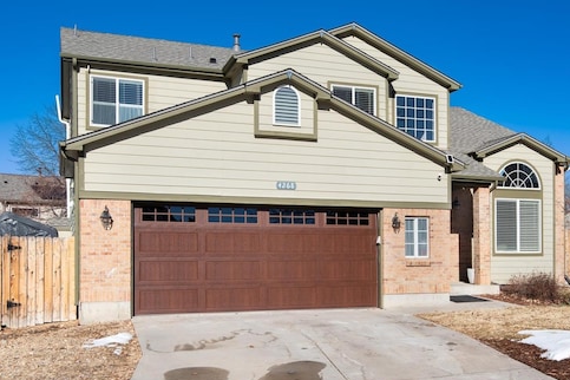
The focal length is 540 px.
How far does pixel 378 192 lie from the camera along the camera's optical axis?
44.6 ft

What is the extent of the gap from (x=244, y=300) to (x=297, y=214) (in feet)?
7.99

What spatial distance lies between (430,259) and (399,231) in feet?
3.83

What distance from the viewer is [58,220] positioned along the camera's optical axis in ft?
75.6

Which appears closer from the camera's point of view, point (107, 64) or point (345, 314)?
point (345, 314)

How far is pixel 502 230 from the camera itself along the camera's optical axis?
1787 centimetres

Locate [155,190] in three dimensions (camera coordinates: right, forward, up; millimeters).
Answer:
(-2854, 11985, -17)

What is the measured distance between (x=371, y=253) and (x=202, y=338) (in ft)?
17.9

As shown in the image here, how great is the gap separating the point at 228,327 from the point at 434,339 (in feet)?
13.0

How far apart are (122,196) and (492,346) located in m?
7.98

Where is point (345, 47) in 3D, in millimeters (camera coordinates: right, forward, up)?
(1758, 15852, 4131)

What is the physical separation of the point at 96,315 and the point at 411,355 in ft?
22.2

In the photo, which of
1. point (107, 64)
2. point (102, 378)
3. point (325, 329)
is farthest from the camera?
point (107, 64)

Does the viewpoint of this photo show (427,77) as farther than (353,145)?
Yes

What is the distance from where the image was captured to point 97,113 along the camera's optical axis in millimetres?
14739

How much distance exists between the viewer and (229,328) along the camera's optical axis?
10.5 meters

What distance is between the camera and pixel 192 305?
12158mm

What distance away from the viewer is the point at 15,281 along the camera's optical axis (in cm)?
1161

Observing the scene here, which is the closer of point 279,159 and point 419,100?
point 279,159

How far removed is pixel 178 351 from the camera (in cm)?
880

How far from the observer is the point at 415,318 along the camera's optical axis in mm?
11825

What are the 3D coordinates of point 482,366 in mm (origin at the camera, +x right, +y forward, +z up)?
(2910, 7776, -2603)

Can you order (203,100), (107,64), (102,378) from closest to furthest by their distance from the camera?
1. (102,378)
2. (203,100)
3. (107,64)
